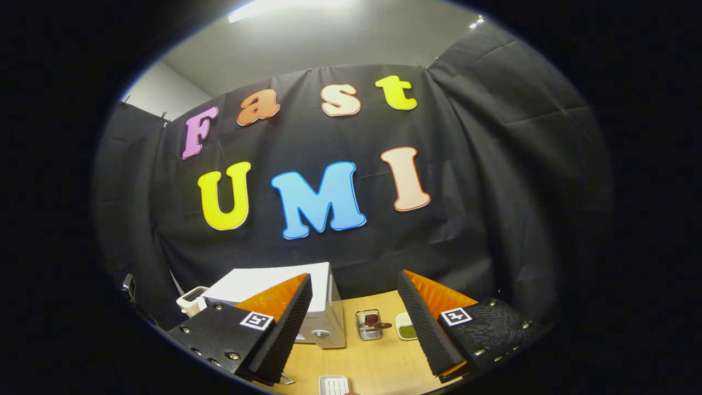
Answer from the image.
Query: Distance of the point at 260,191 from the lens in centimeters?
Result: 63.7 centimetres
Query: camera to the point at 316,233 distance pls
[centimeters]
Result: 67.5 centimetres
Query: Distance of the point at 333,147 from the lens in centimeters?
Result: 67.7 centimetres
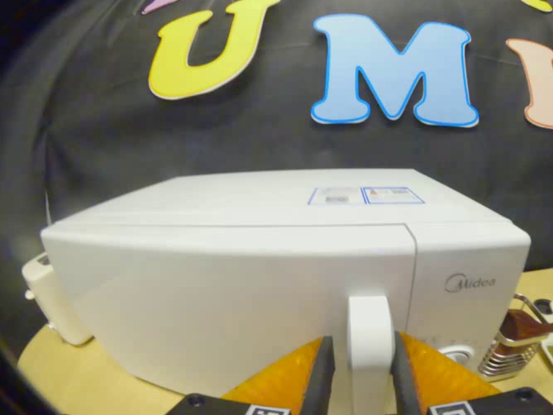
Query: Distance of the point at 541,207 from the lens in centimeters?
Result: 37.9 centimetres
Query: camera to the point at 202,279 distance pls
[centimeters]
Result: 14.0 centimetres
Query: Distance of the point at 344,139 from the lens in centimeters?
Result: 51.1 centimetres
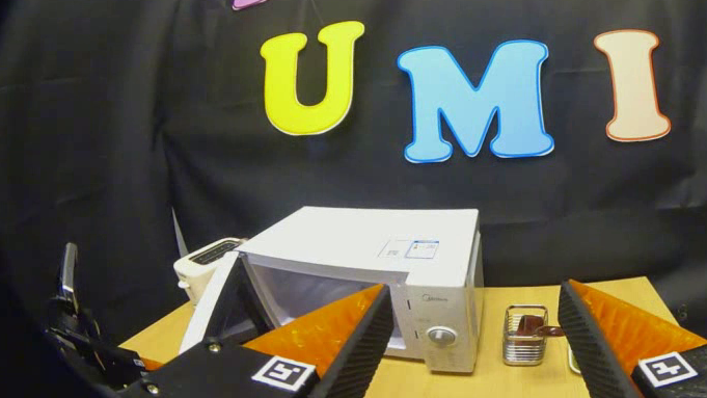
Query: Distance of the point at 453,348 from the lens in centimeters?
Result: 45.0 centimetres
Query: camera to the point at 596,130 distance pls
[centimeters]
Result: 55.5 centimetres
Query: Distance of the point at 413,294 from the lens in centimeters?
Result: 43.4 centimetres
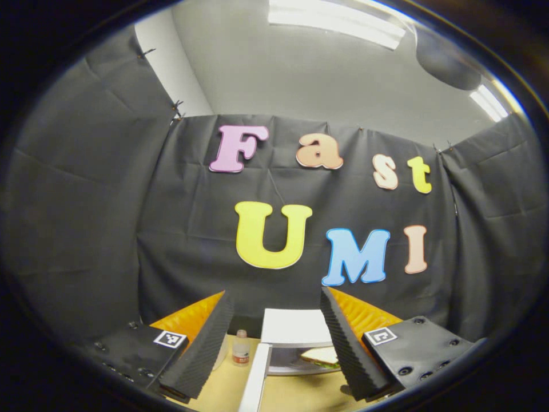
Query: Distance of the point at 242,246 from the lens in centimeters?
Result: 76.8 centimetres
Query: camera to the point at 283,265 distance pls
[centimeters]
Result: 74.7 centimetres
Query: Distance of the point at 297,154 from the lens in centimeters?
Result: 95.1 centimetres
